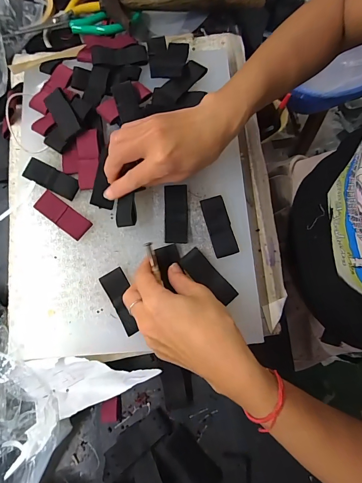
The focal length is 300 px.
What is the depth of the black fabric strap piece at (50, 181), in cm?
34.0
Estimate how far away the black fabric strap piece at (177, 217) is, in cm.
32.7
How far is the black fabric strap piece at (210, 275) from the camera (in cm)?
31.2
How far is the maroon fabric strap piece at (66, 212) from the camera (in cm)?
33.2
